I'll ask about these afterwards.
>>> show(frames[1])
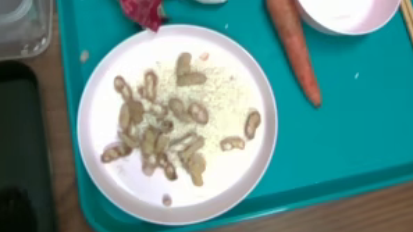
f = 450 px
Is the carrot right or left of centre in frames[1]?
right
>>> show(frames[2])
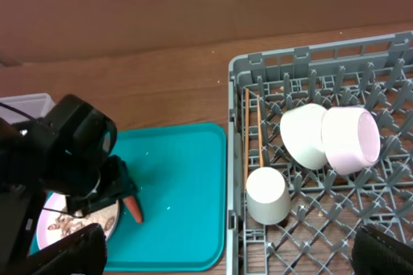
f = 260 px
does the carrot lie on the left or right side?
left
